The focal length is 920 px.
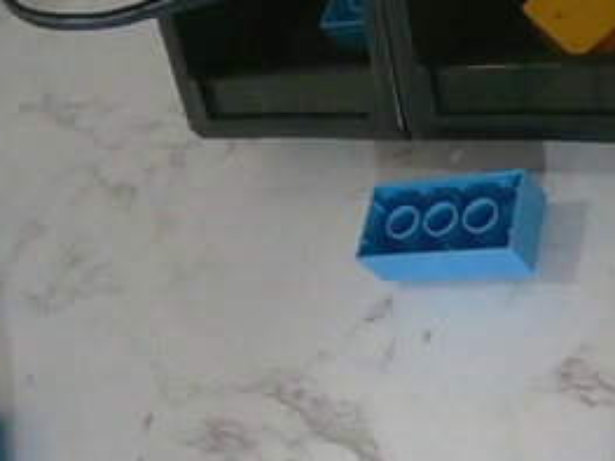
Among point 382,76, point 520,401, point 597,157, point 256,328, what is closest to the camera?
point 520,401

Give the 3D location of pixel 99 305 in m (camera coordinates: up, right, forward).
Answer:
(-0.036, -0.097, 0.454)

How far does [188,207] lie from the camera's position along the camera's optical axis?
45.0 centimetres

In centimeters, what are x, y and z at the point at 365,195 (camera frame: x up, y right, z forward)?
(1.4, 2.5, 38.2)

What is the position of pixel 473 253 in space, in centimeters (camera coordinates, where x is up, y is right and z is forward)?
(-0.8, 5.6, 30.5)

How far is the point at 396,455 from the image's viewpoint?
31.2 centimetres

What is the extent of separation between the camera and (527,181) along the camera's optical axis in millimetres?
308

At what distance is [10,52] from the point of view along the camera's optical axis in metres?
0.643

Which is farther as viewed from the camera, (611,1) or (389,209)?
(389,209)

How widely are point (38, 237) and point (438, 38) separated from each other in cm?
27.0

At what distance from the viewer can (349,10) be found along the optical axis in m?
0.414

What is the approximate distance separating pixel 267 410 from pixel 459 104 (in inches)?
5.40

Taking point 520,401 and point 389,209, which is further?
point 389,209

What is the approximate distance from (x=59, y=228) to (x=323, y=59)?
176 millimetres

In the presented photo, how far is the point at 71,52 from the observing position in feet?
1.946

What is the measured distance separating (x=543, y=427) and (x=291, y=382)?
11.0 centimetres

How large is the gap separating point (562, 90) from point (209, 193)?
0.653 feet

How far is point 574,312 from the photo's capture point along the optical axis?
296 mm

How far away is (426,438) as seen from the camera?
0.308 metres

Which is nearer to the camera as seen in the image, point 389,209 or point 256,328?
point 389,209

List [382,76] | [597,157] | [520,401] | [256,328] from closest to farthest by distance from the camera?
[520,401] < [597,157] < [382,76] < [256,328]

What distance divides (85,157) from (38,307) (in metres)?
0.090

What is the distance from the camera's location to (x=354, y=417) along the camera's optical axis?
331 millimetres
